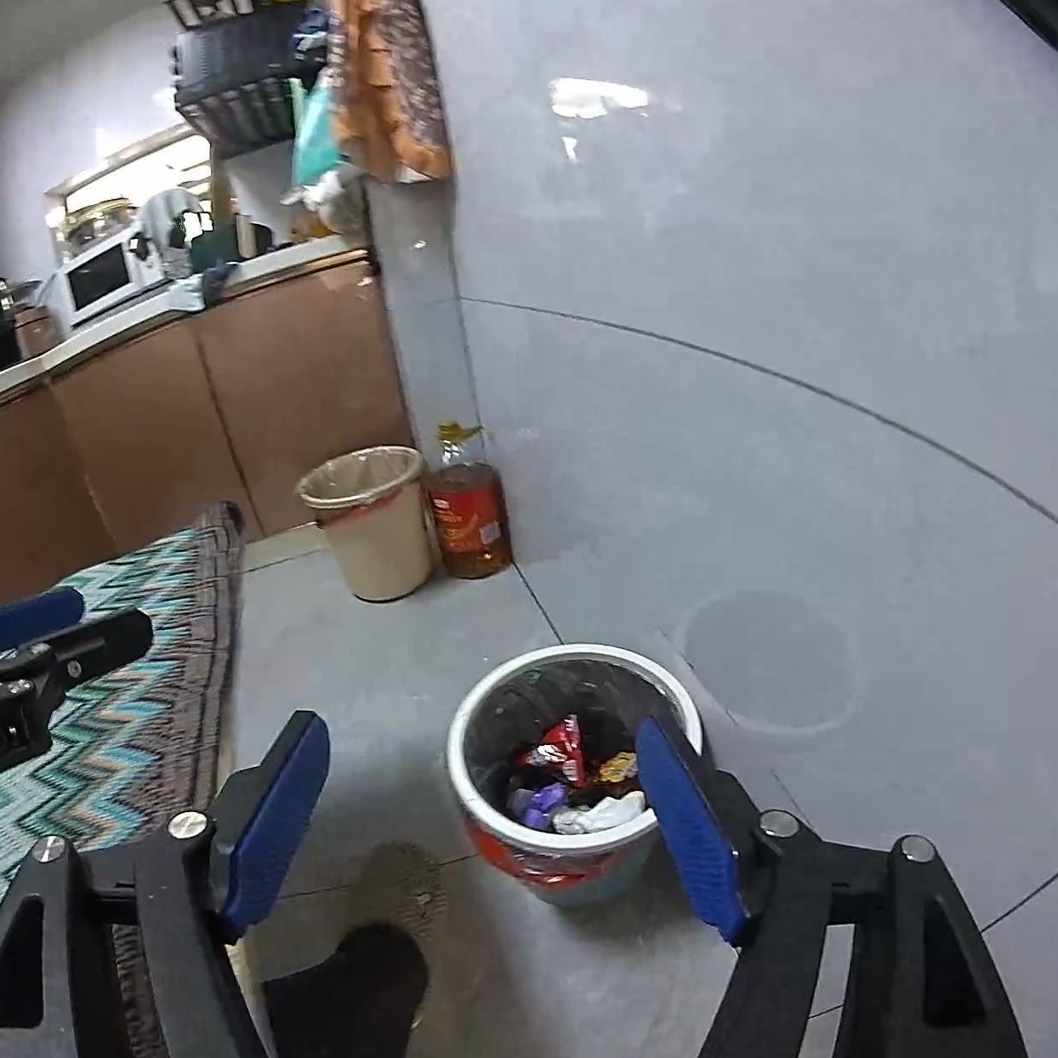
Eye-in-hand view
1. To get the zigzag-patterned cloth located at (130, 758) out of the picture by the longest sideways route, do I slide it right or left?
Right
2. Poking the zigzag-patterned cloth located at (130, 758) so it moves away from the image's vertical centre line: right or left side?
Right
